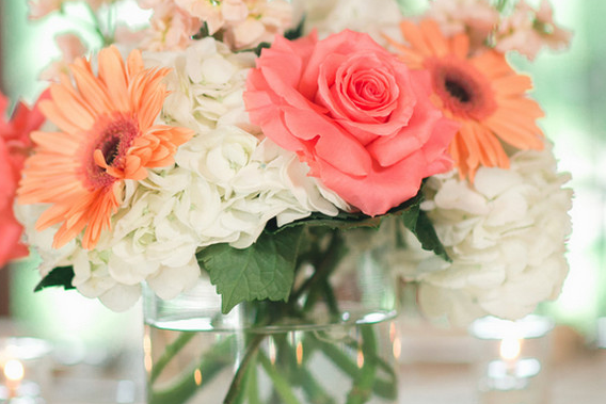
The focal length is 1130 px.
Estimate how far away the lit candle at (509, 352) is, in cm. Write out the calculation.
Opposite edges: (512, 335), (507, 368)
True size ≈ 3.1 cm
Size in the image = √((512 − 507)² + (368 − 335)²) = 33 px
Depth = focal length × true size ÷ size in the image = 1130 × 3.1 ÷ 33 = 106.2 cm
